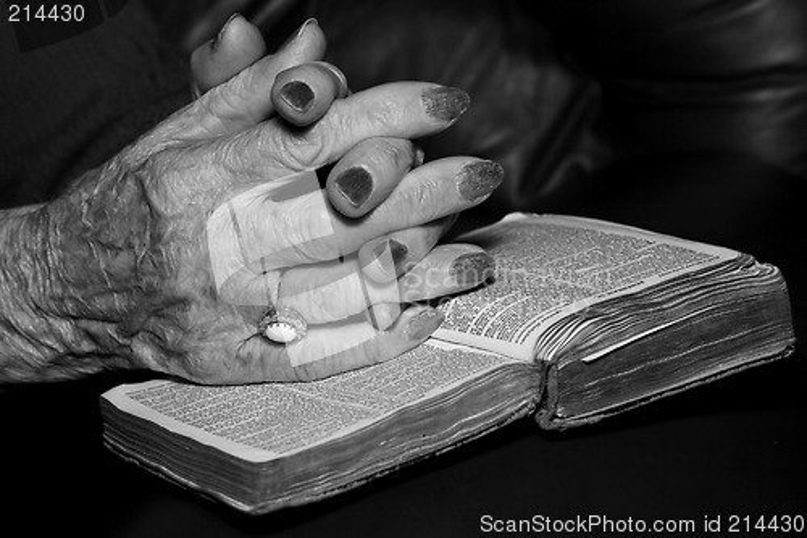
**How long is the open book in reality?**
My estimate is 8.1 in.

